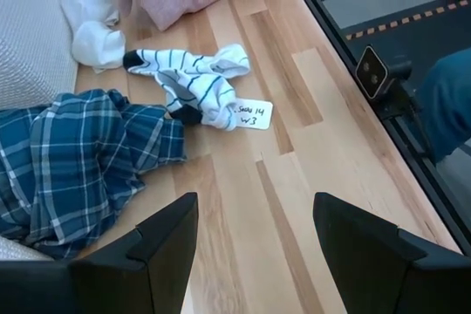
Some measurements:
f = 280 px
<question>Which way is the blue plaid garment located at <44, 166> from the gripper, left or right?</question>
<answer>The blue plaid garment located at <44, 166>? left.</answer>
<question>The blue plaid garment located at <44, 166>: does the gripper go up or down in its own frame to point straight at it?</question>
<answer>It's down in the gripper's frame.</answer>
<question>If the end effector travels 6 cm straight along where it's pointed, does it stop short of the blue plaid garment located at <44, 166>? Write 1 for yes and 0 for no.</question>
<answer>1</answer>
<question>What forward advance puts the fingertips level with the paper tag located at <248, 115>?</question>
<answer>Estimated 23.4 cm.</answer>
